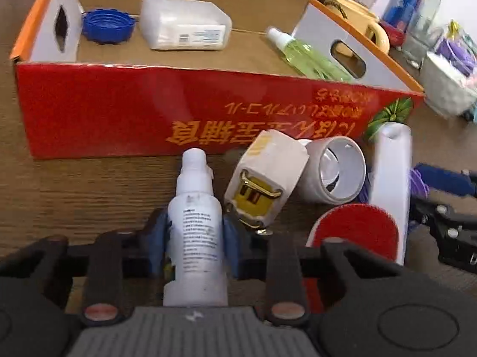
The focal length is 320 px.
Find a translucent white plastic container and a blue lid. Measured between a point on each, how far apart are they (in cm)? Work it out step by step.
Translucent white plastic container: at (172, 24), depth ≈ 29.5 cm
Blue lid: at (105, 26), depth ≈ 29.5 cm
Gap across the image ≈ 6.7 cm
Depth gap = 29.5 - 29.5 = 0.0 cm
Straight-line distance = √(gap across the image² + depth gap²) = √(6.7² + 0.0²) = 6.7 cm
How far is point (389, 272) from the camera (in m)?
0.07
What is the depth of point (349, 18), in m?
0.42
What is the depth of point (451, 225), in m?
0.14
